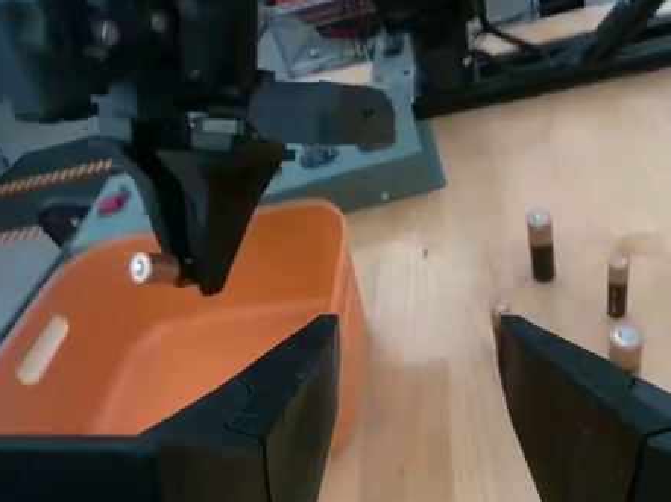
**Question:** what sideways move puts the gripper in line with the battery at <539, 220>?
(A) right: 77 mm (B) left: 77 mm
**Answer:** A

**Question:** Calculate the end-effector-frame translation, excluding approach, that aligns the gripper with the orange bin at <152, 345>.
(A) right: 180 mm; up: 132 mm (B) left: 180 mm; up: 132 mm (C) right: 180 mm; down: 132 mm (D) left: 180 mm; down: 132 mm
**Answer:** D

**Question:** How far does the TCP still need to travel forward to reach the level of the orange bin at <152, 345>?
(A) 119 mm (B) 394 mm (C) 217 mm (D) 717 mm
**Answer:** C

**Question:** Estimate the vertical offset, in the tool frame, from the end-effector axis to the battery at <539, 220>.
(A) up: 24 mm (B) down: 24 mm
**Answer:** B

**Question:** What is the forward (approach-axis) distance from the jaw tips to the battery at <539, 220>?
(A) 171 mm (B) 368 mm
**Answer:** A

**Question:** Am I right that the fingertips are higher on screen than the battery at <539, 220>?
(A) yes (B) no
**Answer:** B

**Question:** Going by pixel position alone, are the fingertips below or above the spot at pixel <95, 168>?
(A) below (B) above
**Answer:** A

